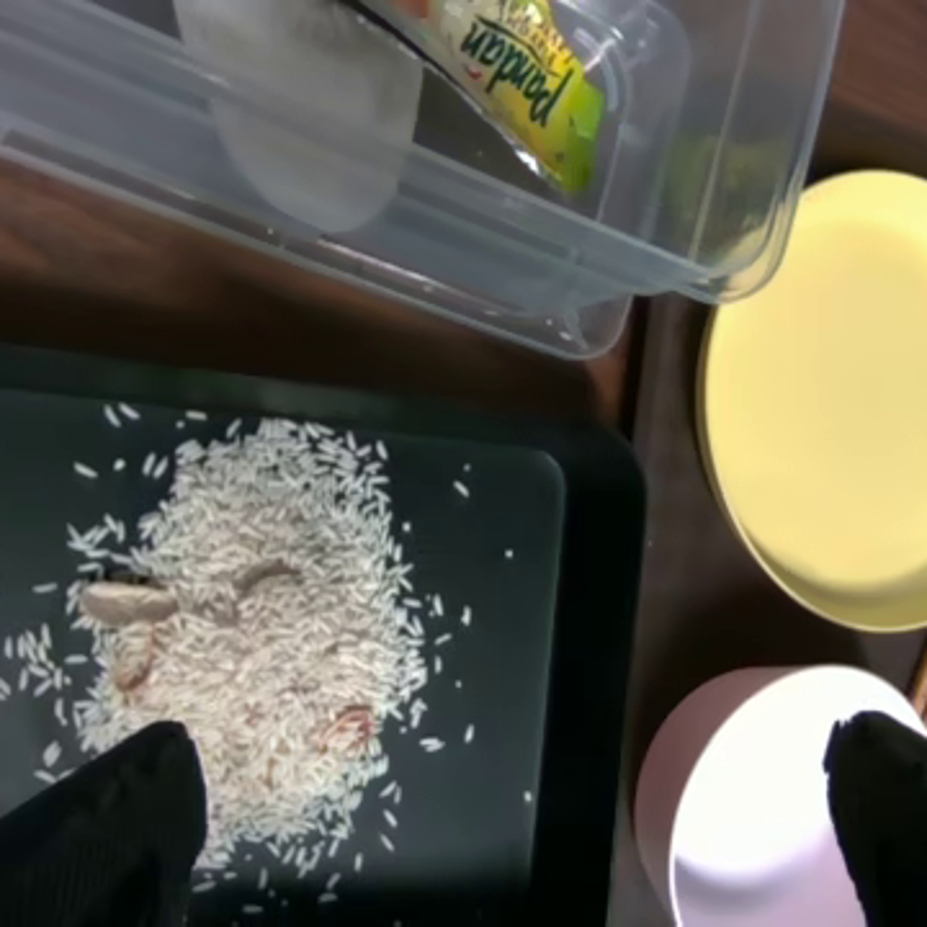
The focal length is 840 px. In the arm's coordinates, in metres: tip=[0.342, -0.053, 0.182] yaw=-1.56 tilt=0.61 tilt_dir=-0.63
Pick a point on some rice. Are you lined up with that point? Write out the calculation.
Rice: at (258, 642)
Going straight down, the gripper lands at: (284, 583)
Gap right in the image ~ -0.007 m
Gap up in the image ~ -0.018 m
Image right, in the arm's axes = (cos(yaw), sin(yaw)) = (cos(-1.56), sin(-1.56)) = (0.011, -1.000)
Image up, in the arm's axes = (-sin(yaw), cos(yaw)) = (1.000, 0.011)
Move = gap right * image right + gap up * image up = -0.007 * (0.011, -1.000) + (-0.018) * (1.000, 0.011) = (-0.018, 0.007) m
Goal = tip + move = (0.342, -0.053) + (-0.018, 0.007) = (0.324, -0.046) m
Length of the move = sqrt((-0.018)**2 + 0.007**2) = 0.019 m
Lined up (within 0.02 m)? 0.019 < 0.02, so yes
